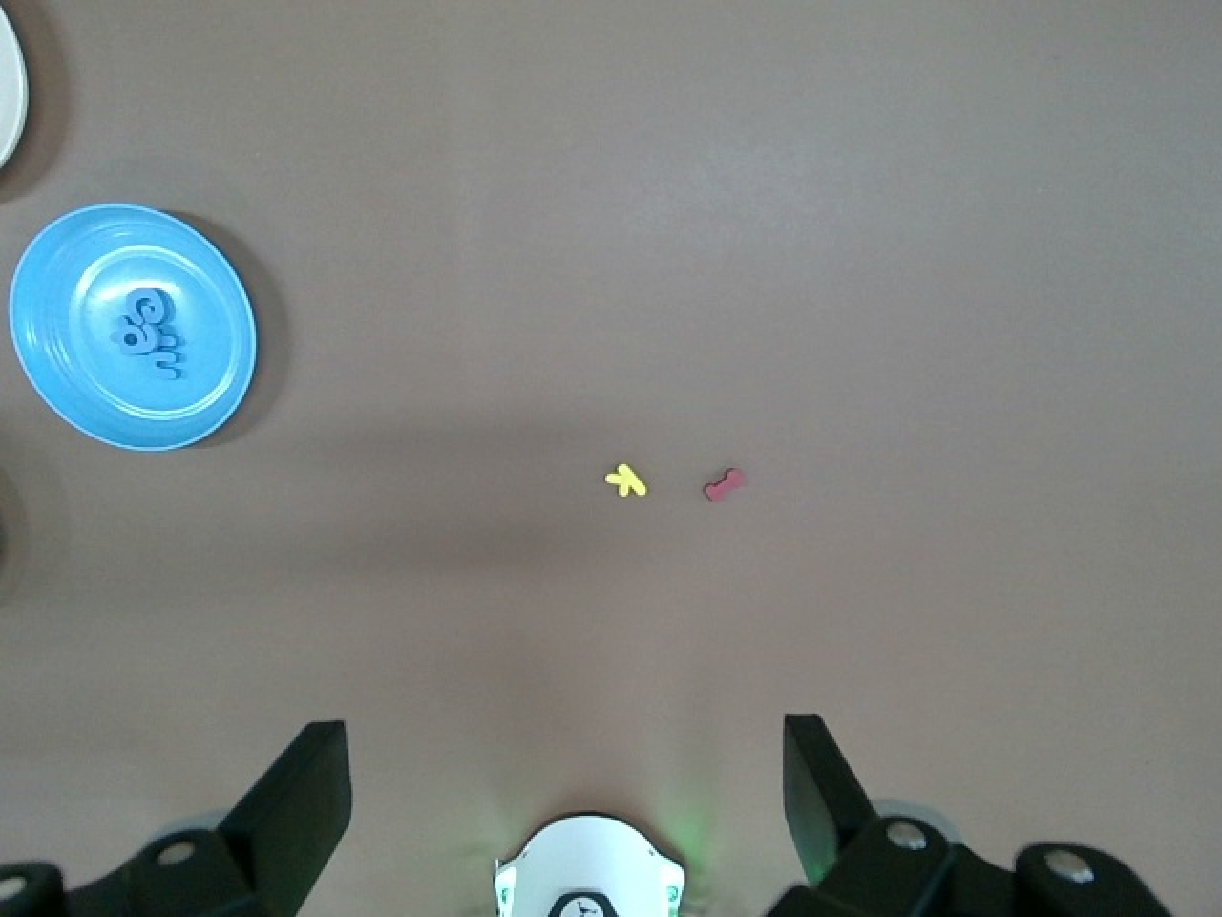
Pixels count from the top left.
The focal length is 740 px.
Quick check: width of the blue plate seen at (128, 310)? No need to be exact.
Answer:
20 centimetres
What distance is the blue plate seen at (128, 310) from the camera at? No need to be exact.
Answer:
61 centimetres
